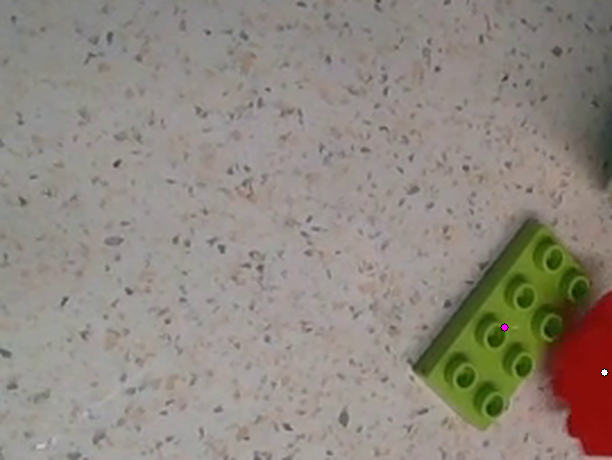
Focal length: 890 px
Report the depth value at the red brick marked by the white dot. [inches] 11.6 in
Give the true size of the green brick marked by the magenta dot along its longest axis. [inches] 2.5 in
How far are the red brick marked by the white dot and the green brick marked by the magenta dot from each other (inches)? 1.7 in
